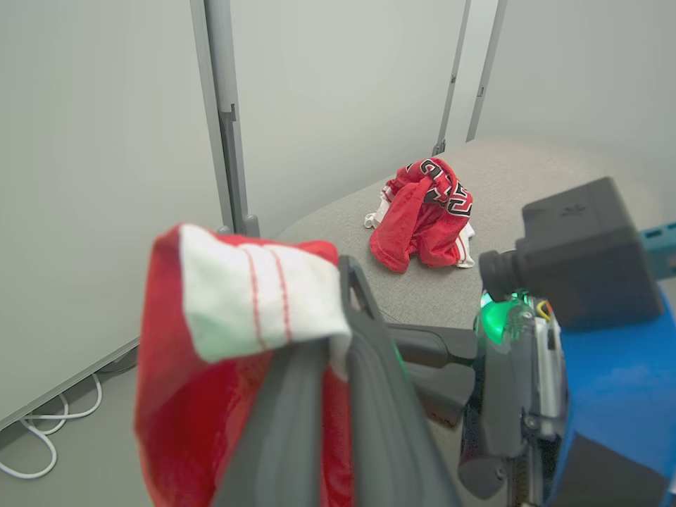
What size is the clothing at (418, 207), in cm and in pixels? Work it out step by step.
Real size ≈ 14.4 cm
Endpoints: (415, 162), (422, 261)
Apparent size = √((422 − 415)² + (261 − 162)²) = 99 px
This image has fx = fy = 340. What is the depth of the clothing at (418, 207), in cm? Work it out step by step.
Distance from the camera = focal length × real size / apparent size = 340 × 14.4 / 99 = 49.5 cm
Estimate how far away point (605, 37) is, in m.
1.047
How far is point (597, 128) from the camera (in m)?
1.163
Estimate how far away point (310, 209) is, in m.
1.013
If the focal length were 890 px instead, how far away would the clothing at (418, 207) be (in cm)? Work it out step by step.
Distance from the camera = focal length × real size / apparent size = 890 × 14.4 / 99 = 129.5 cm
